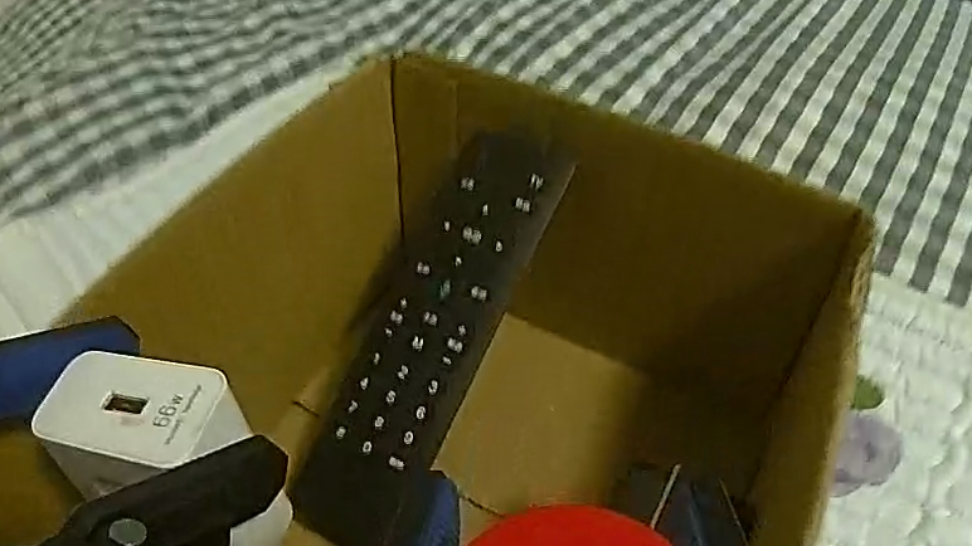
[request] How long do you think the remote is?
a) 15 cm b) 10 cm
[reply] a) 15 cm
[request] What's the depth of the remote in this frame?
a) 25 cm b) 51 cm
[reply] a) 25 cm
